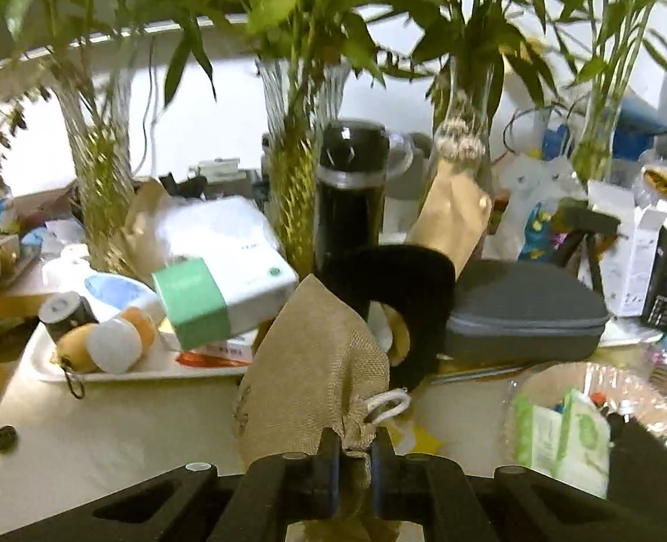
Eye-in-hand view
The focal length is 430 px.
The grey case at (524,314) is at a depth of 42cm.
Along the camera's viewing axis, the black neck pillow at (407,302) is 38cm out.
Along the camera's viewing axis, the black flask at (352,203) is 39cm out.
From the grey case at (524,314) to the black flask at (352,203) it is 21cm.
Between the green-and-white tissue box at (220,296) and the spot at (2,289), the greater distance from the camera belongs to the spot at (2,289).
